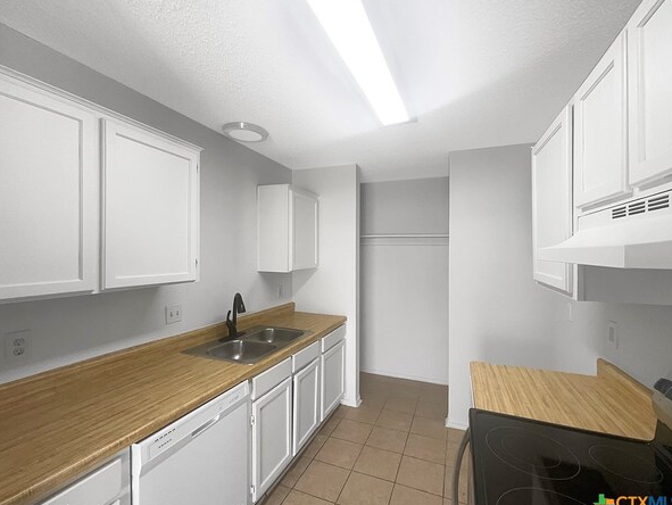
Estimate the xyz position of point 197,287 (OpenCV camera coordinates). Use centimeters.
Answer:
(-97, 24, 203)

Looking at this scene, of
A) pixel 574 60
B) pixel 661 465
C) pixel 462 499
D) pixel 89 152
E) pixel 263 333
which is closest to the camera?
pixel 661 465

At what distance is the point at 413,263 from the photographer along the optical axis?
355cm

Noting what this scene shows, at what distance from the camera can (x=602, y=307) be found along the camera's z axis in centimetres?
172

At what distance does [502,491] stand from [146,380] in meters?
1.51

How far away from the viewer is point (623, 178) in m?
0.82

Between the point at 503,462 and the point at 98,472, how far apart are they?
1.28m

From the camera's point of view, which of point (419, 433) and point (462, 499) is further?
point (419, 433)

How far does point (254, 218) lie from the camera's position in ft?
8.64

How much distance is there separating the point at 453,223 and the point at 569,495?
2067 millimetres

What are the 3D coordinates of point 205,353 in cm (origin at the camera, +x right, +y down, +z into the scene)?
(-83, 64, 183)

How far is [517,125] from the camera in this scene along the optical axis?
2.10 meters

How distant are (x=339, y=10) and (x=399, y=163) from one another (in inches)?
80.9

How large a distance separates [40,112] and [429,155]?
8.52ft

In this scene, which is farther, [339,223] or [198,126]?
[339,223]

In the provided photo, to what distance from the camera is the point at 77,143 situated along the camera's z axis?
3.66ft

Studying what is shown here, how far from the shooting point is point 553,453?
3.26ft

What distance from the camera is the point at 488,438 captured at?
1.06 metres

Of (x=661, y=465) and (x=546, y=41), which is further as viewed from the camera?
(x=546, y=41)

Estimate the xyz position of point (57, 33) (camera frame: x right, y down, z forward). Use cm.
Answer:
(-117, -92, 123)

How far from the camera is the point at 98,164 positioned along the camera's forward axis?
3.90 feet

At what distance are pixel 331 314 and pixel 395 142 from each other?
174cm

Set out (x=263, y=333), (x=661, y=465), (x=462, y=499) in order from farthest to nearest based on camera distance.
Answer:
(x=263, y=333)
(x=462, y=499)
(x=661, y=465)
